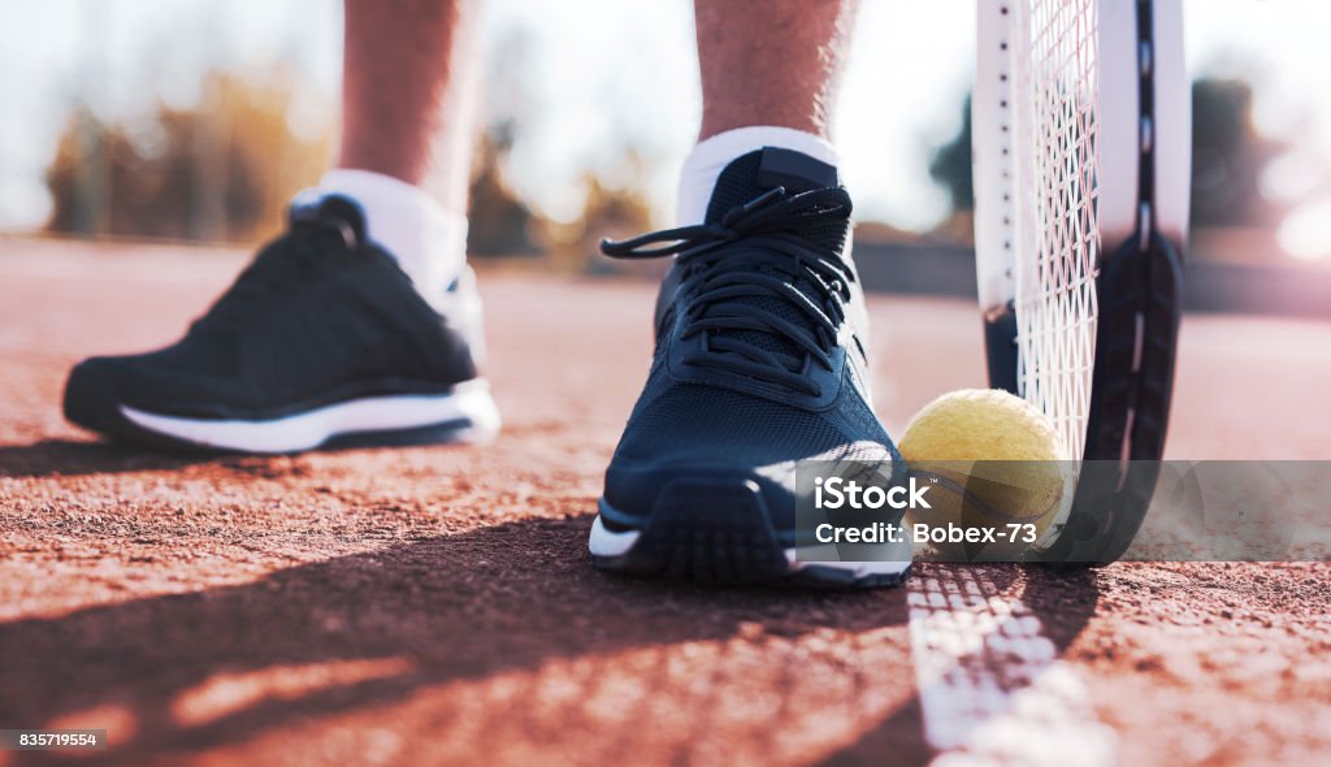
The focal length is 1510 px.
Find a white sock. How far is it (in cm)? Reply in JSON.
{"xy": [729, 152], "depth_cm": 68.8}
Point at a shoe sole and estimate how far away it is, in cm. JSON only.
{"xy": [310, 424], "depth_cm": 81.7}
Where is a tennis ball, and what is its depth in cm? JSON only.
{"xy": [985, 472], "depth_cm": 64.9}
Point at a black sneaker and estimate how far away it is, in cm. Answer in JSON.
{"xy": [306, 356], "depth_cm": 81.3}
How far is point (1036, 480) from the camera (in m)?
0.65
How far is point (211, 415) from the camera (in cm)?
77.9
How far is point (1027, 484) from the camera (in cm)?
64.5
